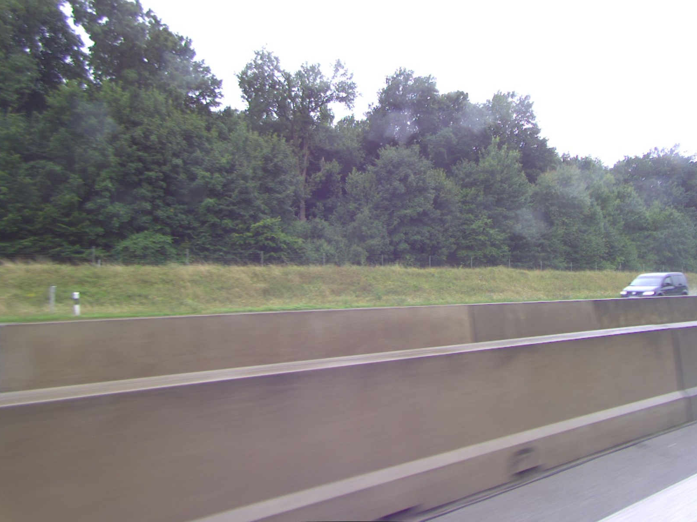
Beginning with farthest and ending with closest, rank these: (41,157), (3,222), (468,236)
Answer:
(468,236) → (41,157) → (3,222)

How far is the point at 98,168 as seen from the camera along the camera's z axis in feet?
108

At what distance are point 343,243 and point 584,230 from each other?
40.4 meters

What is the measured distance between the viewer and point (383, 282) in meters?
31.5

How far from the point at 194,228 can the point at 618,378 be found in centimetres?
3567

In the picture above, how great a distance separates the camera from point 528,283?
38.7 m

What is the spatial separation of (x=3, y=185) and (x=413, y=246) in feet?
120

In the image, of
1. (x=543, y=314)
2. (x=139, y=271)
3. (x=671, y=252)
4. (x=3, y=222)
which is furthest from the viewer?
(x=671, y=252)

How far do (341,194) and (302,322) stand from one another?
58.5m

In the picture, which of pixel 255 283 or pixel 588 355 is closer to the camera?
pixel 588 355

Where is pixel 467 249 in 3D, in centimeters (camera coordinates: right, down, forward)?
(1411, -134, 5052)

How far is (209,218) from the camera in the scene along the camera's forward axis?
3569 centimetres

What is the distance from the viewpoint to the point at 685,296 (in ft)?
35.3

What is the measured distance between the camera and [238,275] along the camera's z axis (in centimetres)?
2731

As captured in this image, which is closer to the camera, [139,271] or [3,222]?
[139,271]

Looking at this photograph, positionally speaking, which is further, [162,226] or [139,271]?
[162,226]

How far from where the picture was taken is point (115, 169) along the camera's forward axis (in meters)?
32.4

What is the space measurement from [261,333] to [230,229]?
1301 inches

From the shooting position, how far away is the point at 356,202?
48.1m

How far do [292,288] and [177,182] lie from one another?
49.7ft

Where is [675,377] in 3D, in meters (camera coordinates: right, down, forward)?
(3.31, 1.14, 4.27)

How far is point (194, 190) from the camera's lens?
3877 centimetres

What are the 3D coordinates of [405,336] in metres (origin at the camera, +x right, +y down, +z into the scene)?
(0.83, 1.06, 6.19)
